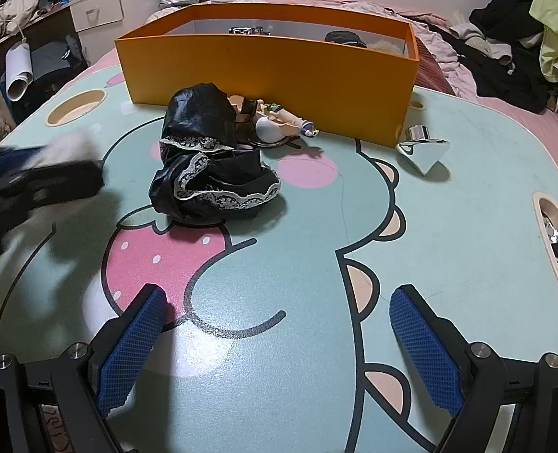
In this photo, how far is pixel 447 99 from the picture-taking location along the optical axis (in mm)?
242

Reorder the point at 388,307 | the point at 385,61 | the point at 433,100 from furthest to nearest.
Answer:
the point at 433,100 → the point at 385,61 → the point at 388,307

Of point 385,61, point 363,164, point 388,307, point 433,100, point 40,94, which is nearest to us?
point 388,307

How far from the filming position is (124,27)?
969mm

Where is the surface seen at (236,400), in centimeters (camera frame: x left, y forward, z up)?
(1.5, 9.5, -6.4)

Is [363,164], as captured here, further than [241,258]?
Yes

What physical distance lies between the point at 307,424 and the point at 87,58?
1.71m

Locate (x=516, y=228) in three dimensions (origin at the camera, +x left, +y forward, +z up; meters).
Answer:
(-0.148, 0.142, -0.004)

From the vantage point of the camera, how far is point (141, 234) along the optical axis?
14.2cm

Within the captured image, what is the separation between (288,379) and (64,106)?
362mm

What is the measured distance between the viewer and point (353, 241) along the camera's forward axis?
0.14 m

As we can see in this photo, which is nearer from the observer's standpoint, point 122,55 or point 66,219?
point 66,219

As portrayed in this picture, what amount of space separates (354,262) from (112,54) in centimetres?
122.3

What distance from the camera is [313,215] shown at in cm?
15.0

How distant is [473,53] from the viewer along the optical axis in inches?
29.53

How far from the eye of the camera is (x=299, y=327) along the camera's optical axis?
113 mm

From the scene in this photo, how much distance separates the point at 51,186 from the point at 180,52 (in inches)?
5.30

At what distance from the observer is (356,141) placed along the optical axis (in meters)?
0.19

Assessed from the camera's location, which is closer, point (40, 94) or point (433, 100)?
point (433, 100)

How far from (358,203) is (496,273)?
3.39 inches

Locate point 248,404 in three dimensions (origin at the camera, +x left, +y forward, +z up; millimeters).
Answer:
(11, 94, -65)

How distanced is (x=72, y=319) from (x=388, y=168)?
0.19m

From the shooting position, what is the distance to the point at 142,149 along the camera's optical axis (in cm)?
19.0
